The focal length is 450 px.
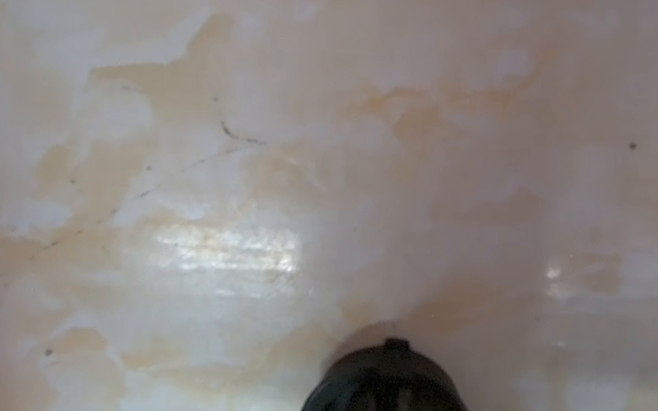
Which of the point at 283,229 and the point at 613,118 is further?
the point at 283,229

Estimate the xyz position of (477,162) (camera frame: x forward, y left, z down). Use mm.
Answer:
(78, -27, -7)

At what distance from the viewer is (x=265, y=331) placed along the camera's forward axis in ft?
0.331

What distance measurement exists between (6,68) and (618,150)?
0.112 meters

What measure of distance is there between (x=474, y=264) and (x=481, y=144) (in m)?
0.022

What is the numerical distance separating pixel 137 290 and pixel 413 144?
65 millimetres

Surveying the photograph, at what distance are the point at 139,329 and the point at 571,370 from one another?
9.2 centimetres

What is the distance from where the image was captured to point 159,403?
0.374ft

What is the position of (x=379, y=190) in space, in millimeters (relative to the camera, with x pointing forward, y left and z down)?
(84, -10, -3)

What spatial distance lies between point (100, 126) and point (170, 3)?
0.087 feet

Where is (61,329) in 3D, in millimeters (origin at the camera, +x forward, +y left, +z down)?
(111, 58, 25)

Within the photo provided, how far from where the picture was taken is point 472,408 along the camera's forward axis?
9.9 centimetres

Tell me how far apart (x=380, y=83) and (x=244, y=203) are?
0.113 feet

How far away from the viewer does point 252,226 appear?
9.2 centimetres

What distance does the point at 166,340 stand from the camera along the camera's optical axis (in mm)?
107

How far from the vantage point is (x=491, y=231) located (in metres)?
0.083

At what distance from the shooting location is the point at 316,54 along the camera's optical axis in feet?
0.253

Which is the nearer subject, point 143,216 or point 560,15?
point 560,15

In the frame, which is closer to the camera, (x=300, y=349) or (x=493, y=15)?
(x=493, y=15)

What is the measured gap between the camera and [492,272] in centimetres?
8.6

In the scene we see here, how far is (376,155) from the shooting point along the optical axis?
8.2cm
